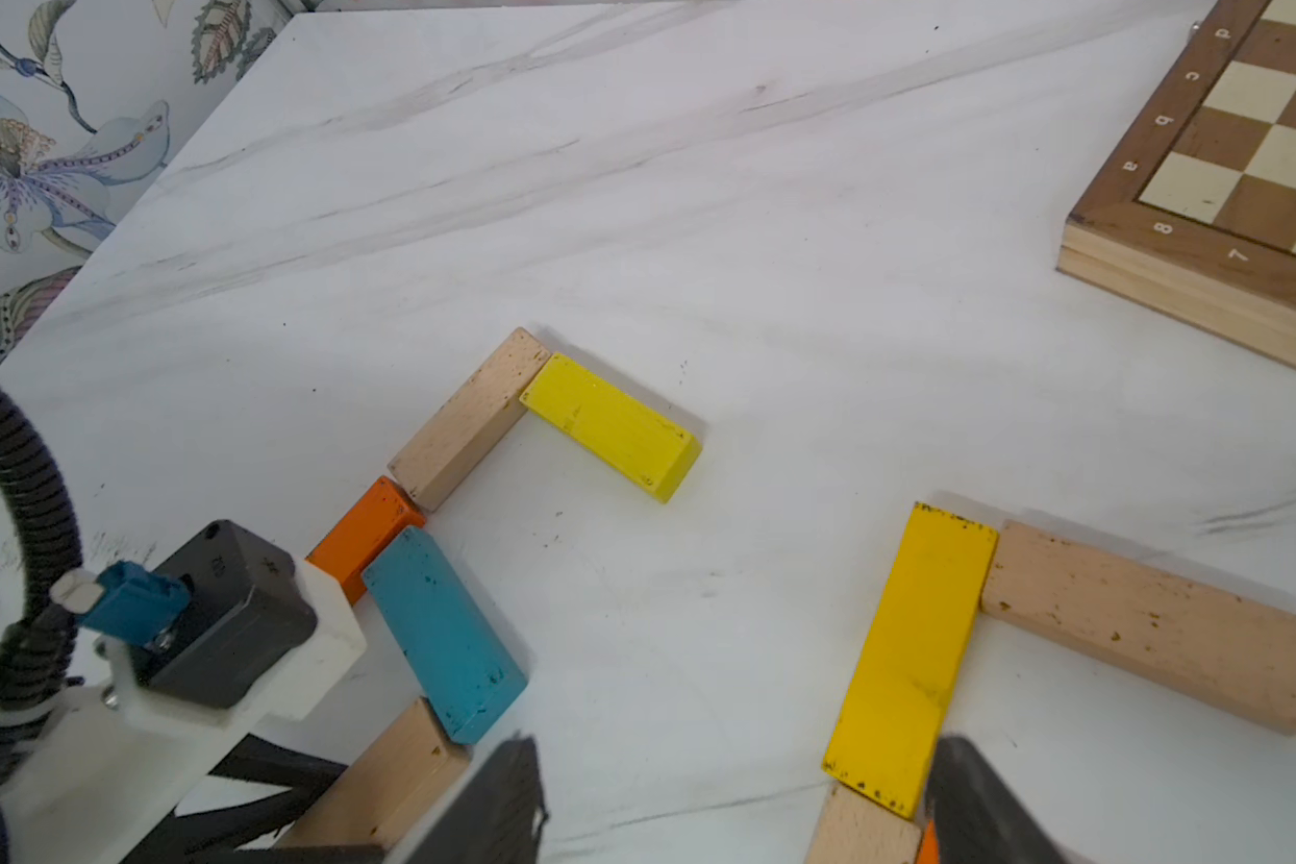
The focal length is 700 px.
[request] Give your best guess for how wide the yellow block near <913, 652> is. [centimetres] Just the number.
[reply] 3.1
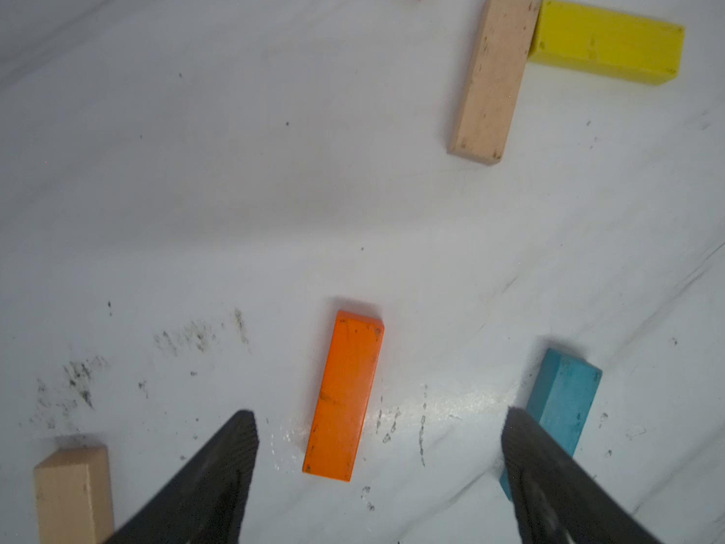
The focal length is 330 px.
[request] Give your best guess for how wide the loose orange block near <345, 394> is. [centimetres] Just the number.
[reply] 2.9
